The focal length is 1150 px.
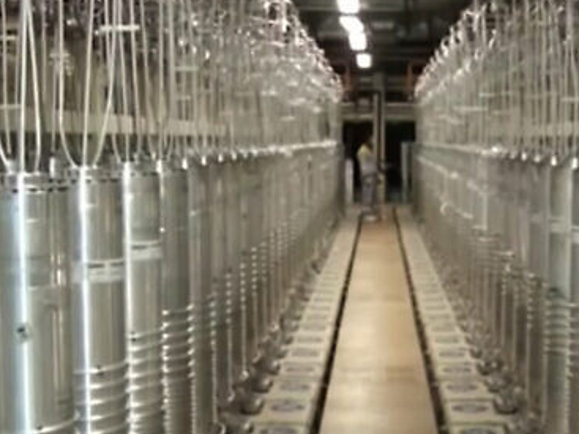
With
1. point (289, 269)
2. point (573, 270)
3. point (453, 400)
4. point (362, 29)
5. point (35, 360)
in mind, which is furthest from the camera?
point (362, 29)

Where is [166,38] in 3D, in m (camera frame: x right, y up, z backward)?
(-0.50, 0.73, -4.77)

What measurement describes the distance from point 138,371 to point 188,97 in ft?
6.31

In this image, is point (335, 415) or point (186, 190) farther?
point (335, 415)

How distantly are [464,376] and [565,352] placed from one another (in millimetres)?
2442

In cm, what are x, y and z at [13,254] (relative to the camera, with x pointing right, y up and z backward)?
(-64, -9, -274)

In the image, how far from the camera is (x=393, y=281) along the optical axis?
12583 mm

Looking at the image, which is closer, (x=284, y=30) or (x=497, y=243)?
(x=497, y=243)

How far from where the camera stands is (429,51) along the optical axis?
21.6 m

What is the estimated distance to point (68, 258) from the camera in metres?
2.92

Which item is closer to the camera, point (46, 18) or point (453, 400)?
point (46, 18)

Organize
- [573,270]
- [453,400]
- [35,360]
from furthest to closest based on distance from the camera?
[453,400]
[573,270]
[35,360]

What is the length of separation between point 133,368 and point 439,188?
375 inches

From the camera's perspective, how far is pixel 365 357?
847 cm

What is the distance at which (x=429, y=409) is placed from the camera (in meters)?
6.86

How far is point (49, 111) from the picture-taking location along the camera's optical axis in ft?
14.6

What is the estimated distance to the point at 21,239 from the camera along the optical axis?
2.75m

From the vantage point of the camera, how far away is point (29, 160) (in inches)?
141

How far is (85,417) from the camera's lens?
3.22m

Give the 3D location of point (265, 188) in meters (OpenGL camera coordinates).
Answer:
(-0.15, 0.18, -7.34)

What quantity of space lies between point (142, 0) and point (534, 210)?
2.13m

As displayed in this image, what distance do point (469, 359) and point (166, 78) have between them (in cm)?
347

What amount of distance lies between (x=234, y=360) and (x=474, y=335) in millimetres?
2637
